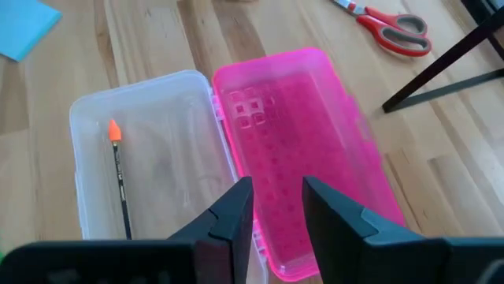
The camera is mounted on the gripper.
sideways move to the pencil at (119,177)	left 5.8 inches
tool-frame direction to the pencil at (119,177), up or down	down
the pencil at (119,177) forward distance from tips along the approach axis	5.2 inches
